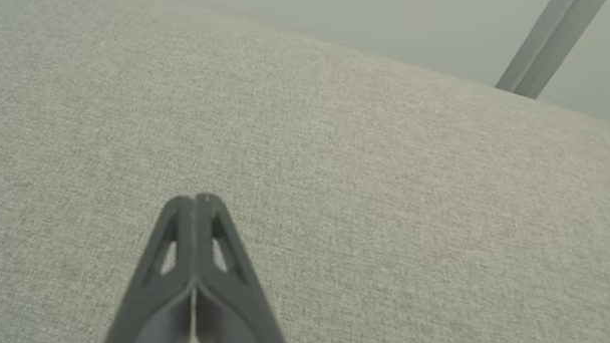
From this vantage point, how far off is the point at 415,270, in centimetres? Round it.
Approximately 24 centimetres
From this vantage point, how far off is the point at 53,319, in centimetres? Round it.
Approximately 17 centimetres
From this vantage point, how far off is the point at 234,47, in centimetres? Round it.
Approximately 38 centimetres
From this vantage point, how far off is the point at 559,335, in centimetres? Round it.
Approximately 24 centimetres
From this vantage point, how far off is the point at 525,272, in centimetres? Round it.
Approximately 27 centimetres
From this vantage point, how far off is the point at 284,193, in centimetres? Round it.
Approximately 26 centimetres
